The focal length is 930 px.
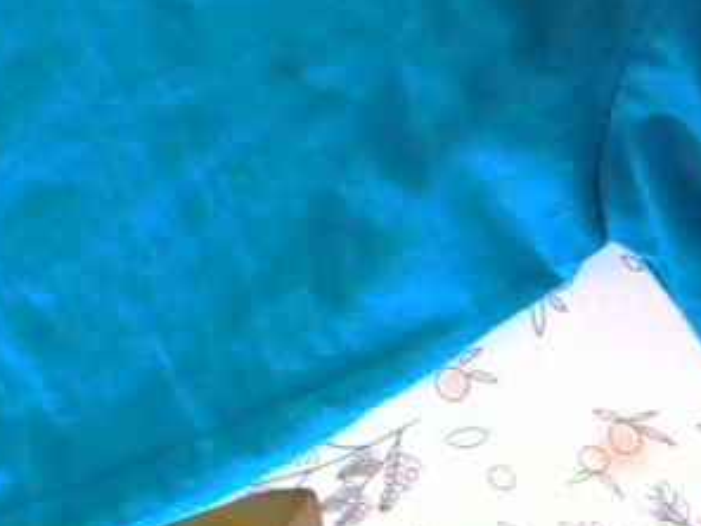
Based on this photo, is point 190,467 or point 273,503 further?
point 190,467

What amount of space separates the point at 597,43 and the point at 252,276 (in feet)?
0.34

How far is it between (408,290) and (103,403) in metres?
0.11

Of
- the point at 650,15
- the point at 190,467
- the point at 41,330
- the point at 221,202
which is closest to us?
the point at 650,15

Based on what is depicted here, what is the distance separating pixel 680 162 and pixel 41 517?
228 millimetres

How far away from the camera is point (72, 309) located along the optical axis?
273 mm

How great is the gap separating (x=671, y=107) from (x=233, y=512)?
104mm

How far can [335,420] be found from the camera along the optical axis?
22.5 cm

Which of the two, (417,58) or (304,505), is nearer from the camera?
(304,505)

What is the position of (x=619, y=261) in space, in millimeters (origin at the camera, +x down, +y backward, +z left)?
(0, -173, -52)

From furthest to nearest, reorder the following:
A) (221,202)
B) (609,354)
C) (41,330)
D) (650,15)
(41,330)
(221,202)
(609,354)
(650,15)

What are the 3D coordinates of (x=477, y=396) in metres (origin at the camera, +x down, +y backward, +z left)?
(0.029, -0.200, -0.028)

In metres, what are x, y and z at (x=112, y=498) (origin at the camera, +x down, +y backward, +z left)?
(0.065, -0.279, 0.065)

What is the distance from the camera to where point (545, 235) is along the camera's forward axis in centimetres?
17.7

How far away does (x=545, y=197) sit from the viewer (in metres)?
0.17

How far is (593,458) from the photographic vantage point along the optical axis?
18.6 centimetres

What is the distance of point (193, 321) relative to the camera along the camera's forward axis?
0.24m

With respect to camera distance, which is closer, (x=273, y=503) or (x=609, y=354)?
(x=273, y=503)

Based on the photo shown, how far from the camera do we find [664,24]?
152 millimetres

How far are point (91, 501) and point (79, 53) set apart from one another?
0.416 ft

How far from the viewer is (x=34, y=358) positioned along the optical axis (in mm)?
289

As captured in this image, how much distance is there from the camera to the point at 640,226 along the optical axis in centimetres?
16.4

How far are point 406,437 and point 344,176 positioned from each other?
0.06 m
